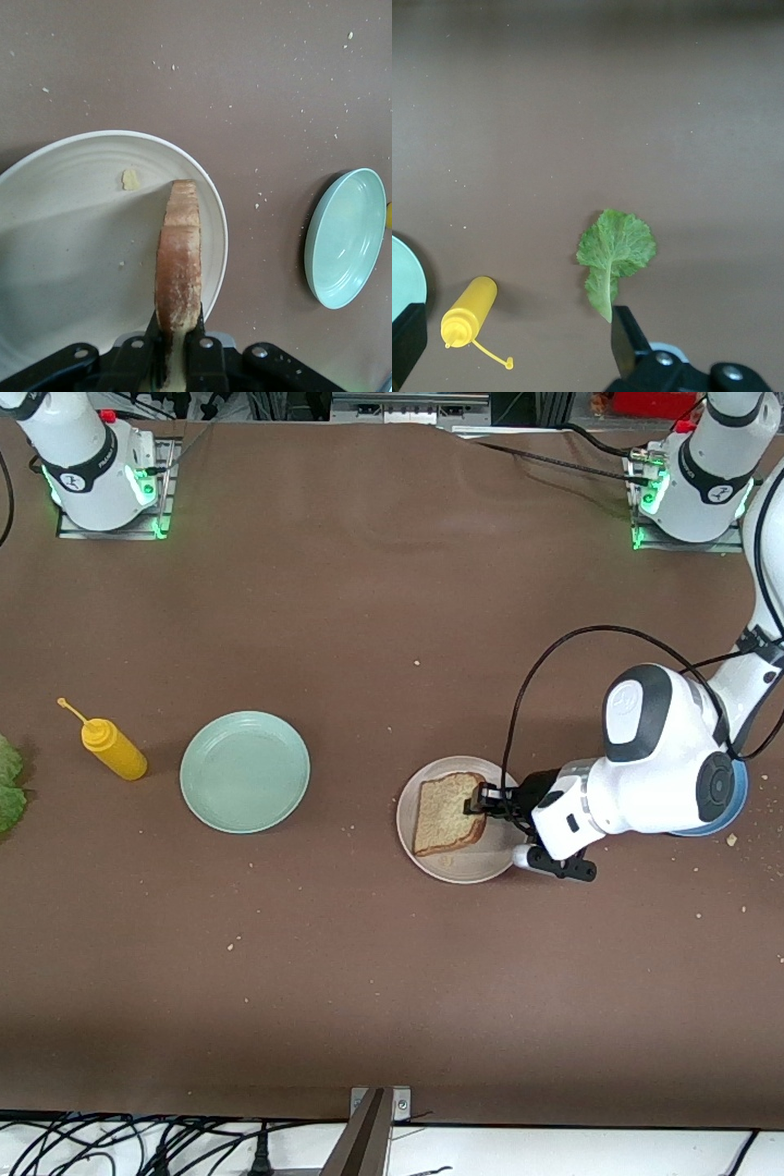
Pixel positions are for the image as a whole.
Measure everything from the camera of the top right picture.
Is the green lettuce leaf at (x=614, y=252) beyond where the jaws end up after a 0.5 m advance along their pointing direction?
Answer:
No
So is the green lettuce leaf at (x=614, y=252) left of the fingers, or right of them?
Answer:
right
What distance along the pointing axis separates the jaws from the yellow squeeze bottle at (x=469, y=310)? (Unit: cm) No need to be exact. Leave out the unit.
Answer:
22
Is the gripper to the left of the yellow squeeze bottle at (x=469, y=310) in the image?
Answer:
No
